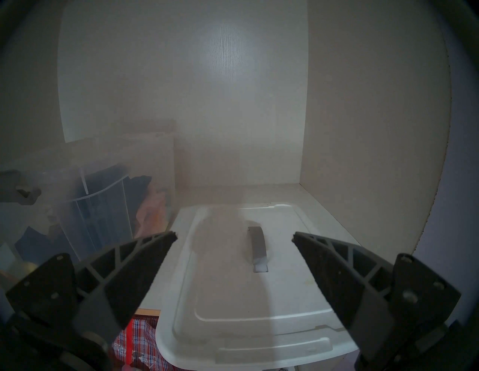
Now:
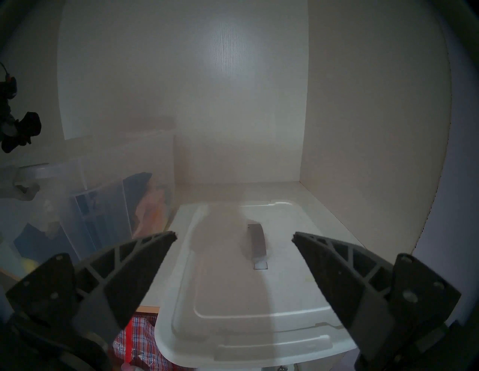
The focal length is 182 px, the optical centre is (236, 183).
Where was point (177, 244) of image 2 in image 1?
[178, 246]
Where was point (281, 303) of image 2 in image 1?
[282, 305]
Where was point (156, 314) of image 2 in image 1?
[156, 317]
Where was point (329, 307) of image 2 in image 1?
[329, 309]
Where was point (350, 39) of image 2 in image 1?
[350, 41]
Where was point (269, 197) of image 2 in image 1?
[270, 199]
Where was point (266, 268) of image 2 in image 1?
[266, 270]
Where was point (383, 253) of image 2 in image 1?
[383, 253]
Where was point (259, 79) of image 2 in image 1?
[258, 82]
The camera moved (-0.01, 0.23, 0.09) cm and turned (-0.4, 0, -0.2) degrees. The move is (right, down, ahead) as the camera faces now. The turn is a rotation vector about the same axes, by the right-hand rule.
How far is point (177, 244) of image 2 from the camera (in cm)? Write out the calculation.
In image 1: (178, 246)
Lens distortion: small
Without the rotation = (178, 246) rotated by (0.4, 0, 0.2) degrees = (178, 244)
Parallax in x = 178 - 177 = 1 px, too small to triangulate
Depth ~ 37.1 cm
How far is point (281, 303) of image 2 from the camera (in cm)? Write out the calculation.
In image 1: (282, 305)
Lens distortion: too large to triangulate
Depth ~ 23.9 cm
